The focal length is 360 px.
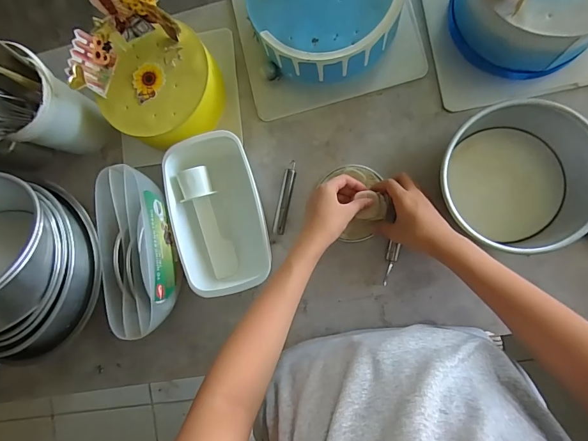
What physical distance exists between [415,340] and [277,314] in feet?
0.46

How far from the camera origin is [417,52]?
53.7 cm

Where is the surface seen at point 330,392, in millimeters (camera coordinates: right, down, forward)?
(31, 147, 304)

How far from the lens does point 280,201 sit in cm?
54.5

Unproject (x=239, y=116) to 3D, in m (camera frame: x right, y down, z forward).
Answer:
(-0.089, -0.169, 0.578)

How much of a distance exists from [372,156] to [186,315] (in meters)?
0.39

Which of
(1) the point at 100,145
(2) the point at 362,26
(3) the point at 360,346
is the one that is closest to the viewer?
(3) the point at 360,346

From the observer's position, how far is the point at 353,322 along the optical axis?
0.53 m

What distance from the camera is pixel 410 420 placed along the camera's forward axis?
0.24m

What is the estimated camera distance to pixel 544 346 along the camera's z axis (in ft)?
1.05

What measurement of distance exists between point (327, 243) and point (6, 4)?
179.6cm

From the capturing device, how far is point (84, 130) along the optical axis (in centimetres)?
55.7

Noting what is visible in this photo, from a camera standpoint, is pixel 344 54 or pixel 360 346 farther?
pixel 344 54

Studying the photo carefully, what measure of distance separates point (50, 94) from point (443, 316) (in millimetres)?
628

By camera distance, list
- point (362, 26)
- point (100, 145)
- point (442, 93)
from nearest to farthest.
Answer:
1. point (362, 26)
2. point (442, 93)
3. point (100, 145)

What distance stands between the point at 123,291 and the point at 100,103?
28.0cm

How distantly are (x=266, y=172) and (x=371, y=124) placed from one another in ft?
0.59

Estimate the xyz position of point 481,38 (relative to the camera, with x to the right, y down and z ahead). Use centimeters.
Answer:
(25.1, -24.4, 47.6)

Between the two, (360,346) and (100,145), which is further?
(100,145)

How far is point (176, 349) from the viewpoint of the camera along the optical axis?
0.58m

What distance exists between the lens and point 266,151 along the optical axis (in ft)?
1.86

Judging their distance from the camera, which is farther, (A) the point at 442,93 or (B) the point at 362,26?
(A) the point at 442,93

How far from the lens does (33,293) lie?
0.43 metres
